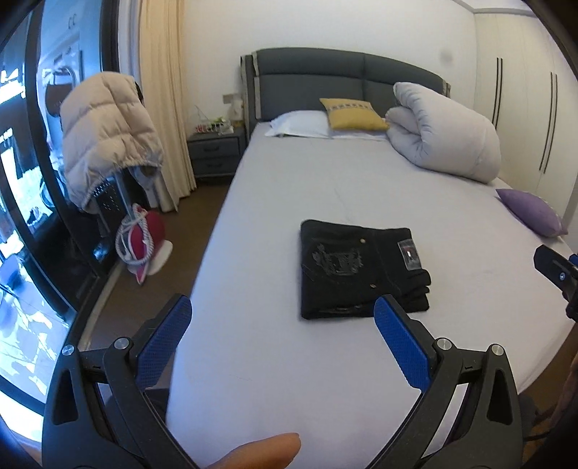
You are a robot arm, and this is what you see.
> Quick one: depth of point (312, 72)?
From the look of it, point (312, 72) is 159.6 centimeters from the camera.
> Quick one: depth of point (308, 367)?
From the look of it, point (308, 367) is 28.4 centimeters from the camera.
> Quick one: depth of point (278, 344)?
From the look of it, point (278, 344) is 31.7 centimeters from the camera.
> Quick one: depth of point (166, 265)?
From the look of it, point (166, 265) is 127.2 centimeters from the camera.
> Quick one: depth of point (328, 144)?
From the look of it, point (328, 144) is 123.3 centimeters from the camera.
> Quick one: depth of point (418, 115)?
From the look of it, point (418, 115) is 97.7 centimeters from the camera.
> Range to point (432, 347)?
The camera is separated from point (432, 347) by 6.2 centimeters.
